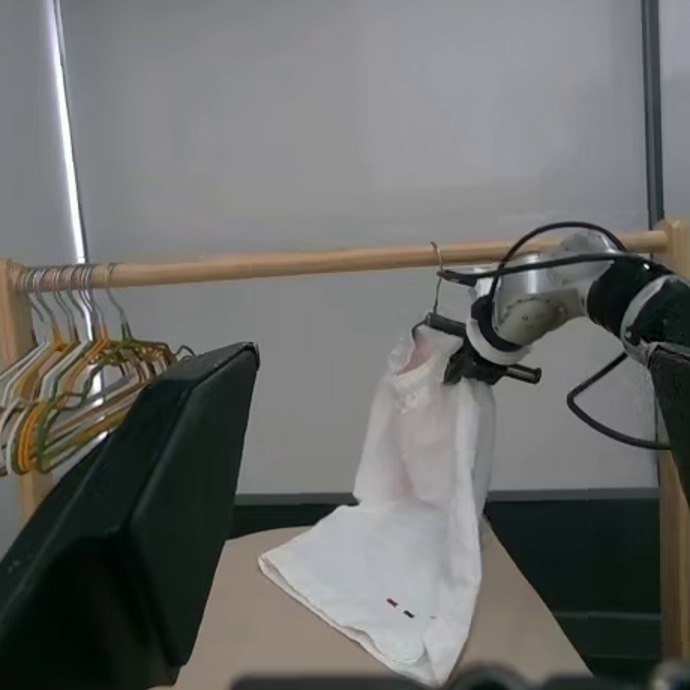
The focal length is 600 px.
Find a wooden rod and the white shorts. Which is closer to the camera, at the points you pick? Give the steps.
Wooden rod: at (276, 263), depth ~ 70.9 cm
White shorts: at (420, 540), depth ~ 61.3 cm
Compare the depths: 61.3 < 70.9
Answer: white shorts
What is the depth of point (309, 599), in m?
0.533
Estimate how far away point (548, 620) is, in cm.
48.0
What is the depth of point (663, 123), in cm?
116.8
